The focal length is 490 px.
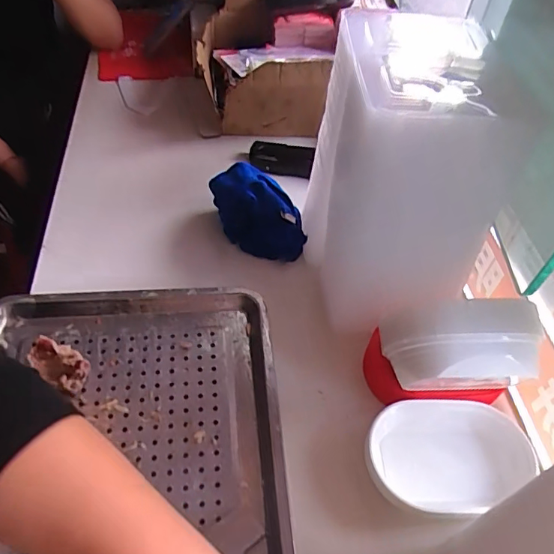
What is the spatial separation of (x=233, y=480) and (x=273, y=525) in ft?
0.190

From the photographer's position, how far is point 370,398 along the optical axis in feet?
1.933

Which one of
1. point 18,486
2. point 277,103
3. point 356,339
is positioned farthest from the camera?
point 277,103

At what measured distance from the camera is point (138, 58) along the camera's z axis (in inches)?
41.75

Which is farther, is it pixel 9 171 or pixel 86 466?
pixel 9 171

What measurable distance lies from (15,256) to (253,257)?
1.125 m

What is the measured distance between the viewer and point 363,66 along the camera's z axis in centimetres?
52.7

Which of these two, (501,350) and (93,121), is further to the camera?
(93,121)

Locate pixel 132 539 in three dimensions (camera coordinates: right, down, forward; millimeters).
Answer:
(-81, 147, 276)

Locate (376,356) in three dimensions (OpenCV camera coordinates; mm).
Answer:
(123, 98, 605)

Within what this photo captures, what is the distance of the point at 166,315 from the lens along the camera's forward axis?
2.013ft

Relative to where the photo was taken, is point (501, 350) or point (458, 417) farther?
point (458, 417)

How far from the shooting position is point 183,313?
2.014 feet

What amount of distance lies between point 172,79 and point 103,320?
644 millimetres

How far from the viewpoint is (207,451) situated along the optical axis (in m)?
0.516

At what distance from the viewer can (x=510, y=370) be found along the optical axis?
508 millimetres

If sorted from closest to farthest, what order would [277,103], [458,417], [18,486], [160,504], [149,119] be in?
[18,486], [160,504], [458,417], [277,103], [149,119]

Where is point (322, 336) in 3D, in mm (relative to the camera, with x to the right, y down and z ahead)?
(63, 81, 673)

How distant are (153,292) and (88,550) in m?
0.371

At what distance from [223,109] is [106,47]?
380mm

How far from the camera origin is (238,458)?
511 millimetres

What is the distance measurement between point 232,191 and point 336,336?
0.263m

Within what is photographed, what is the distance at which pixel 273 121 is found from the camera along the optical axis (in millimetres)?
919
